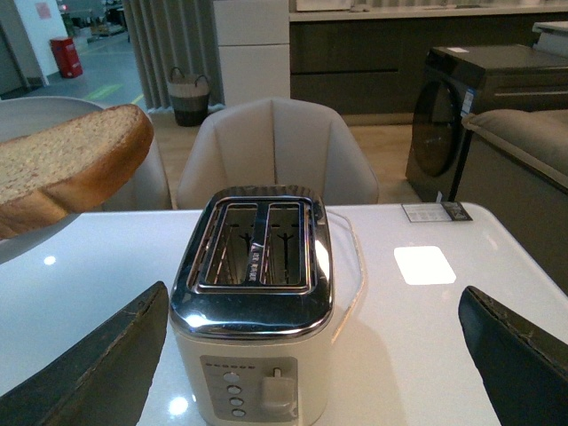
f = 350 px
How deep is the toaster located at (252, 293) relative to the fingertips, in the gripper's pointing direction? 16.3 cm
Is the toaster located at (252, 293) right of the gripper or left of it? Left
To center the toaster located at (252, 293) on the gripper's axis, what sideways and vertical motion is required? Left by 3.7 cm, then down by 14.7 cm
